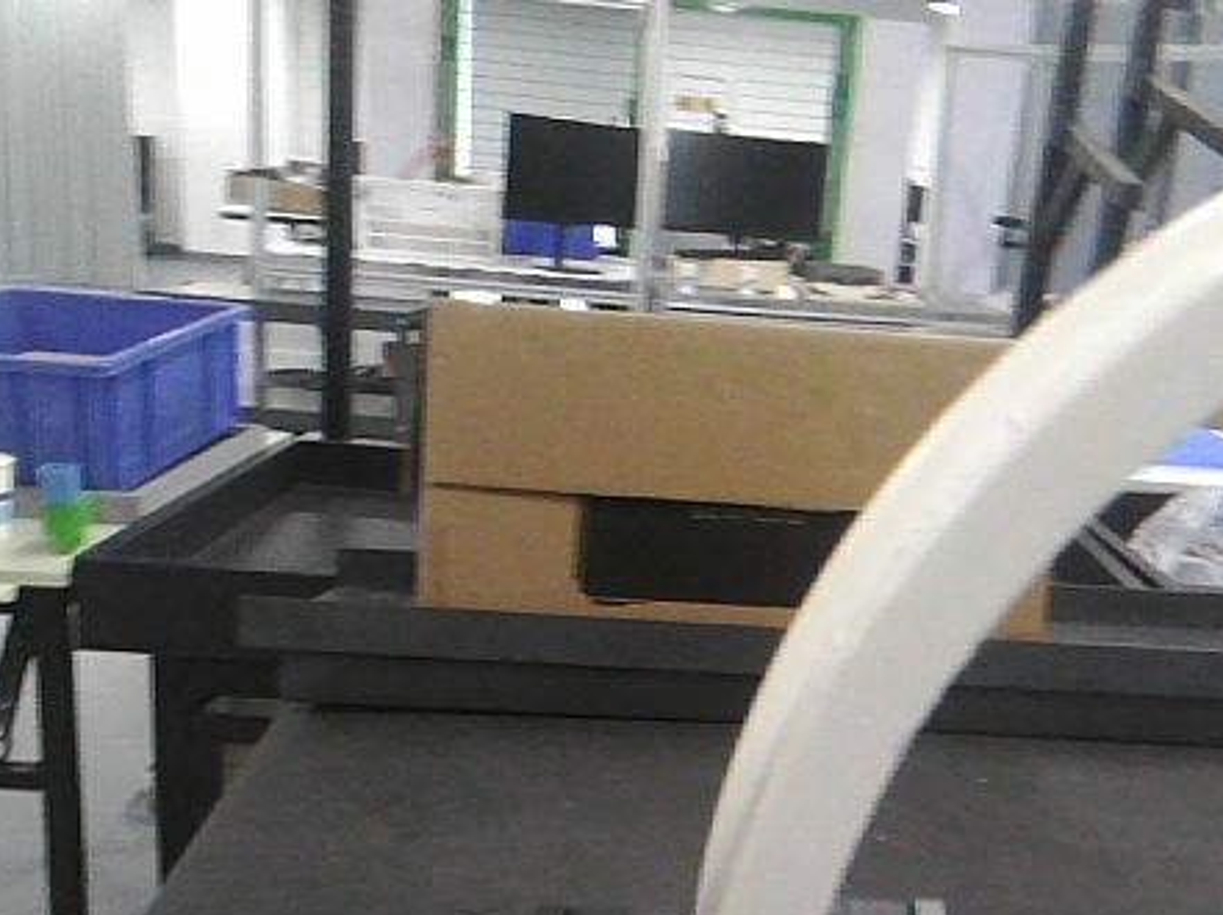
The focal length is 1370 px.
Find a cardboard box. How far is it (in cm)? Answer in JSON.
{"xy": [622, 464], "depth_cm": 95.2}
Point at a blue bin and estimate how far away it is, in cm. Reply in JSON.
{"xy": [112, 381], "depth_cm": 145.7}
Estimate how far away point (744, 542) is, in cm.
97.5
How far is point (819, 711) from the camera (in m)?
0.085
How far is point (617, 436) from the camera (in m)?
0.947
